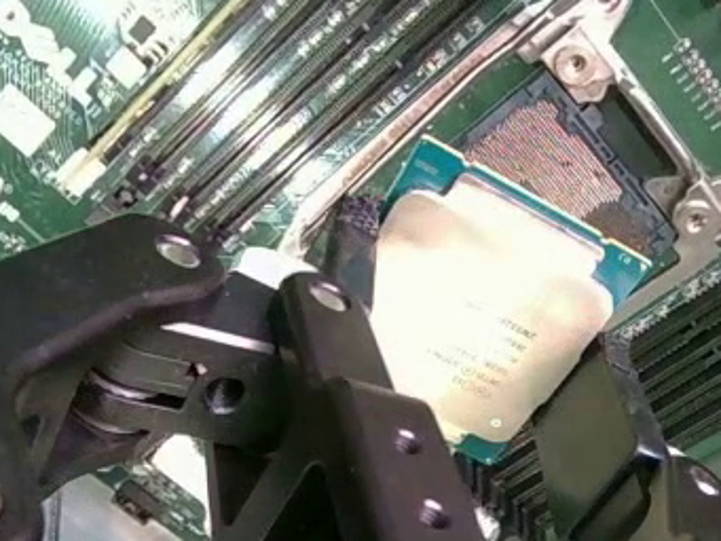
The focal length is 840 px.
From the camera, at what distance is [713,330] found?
20.6 centimetres

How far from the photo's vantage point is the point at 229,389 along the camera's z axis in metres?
0.111

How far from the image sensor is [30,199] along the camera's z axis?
209 mm

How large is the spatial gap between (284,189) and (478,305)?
0.230 ft

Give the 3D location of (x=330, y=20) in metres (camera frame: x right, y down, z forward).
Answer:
(-0.006, -0.051, 0.180)

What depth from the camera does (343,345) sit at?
0.103 meters

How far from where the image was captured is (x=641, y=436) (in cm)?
12.6

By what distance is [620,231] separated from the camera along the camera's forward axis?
0.195 meters

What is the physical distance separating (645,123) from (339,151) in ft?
0.224

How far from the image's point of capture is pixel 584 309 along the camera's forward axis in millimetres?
146

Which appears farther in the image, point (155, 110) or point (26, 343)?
point (155, 110)

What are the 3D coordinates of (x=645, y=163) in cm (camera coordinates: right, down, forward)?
(6.5, -2.4, 19.1)

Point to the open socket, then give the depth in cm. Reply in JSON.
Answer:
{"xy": [574, 153], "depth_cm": 18.8}

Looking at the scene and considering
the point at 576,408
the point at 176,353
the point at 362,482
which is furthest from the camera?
the point at 576,408

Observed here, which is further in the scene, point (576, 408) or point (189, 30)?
point (189, 30)

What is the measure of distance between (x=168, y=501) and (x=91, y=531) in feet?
0.148

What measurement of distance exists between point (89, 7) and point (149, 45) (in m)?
0.014

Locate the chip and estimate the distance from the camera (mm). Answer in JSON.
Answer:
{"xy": [500, 328], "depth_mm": 147}

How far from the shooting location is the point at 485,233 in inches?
5.58
